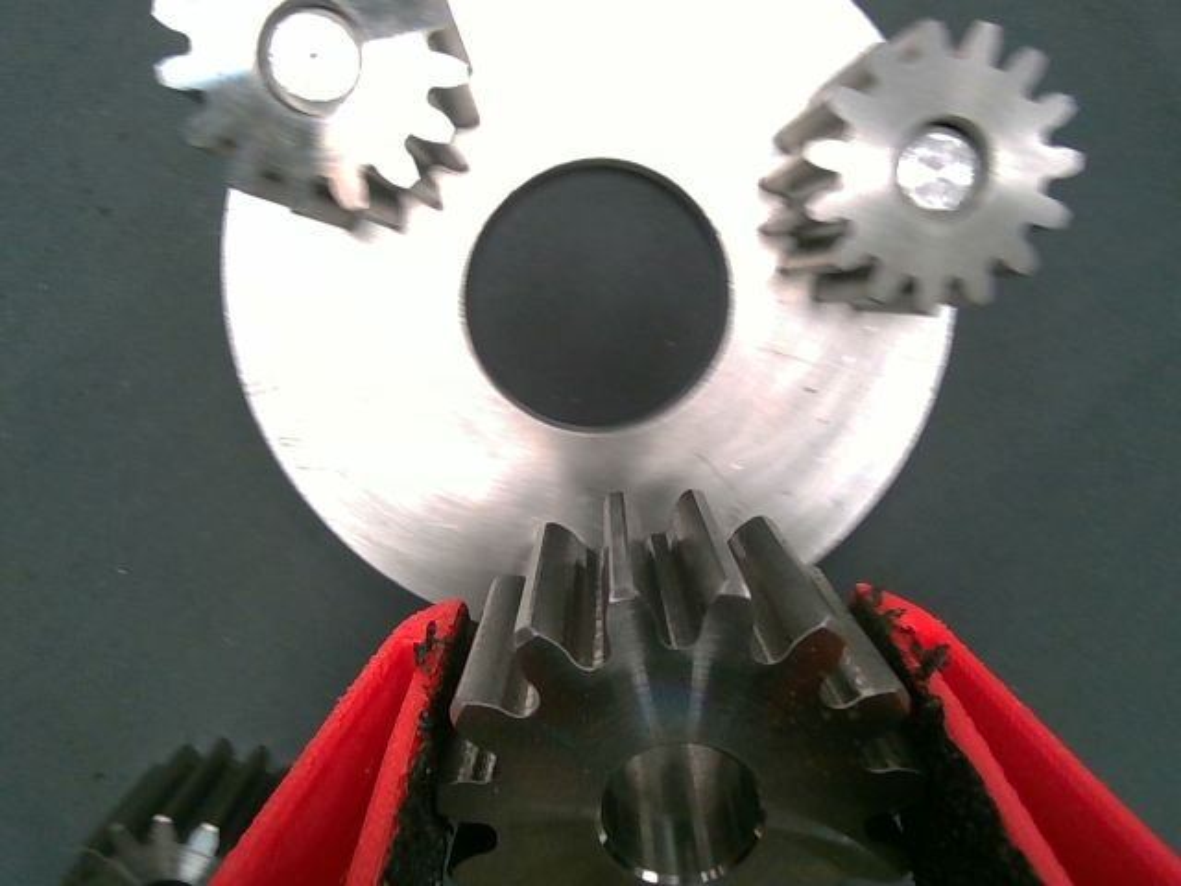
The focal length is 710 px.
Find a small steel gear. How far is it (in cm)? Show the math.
Pixel: (919, 167)
Edge pixels: (850, 67), (993, 282)
Apparent span = √((993 - 850)² + (282 - 67)²) = 258 px
True span ≈ 3.9 cm
Depth = focal length × true span / apparent span = 710 × 3.9 / 258 = 10.7 cm
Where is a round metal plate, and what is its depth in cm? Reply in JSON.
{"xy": [429, 471], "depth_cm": 13.9}
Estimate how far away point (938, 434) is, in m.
0.149
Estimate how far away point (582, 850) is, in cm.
7.2
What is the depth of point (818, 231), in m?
0.118
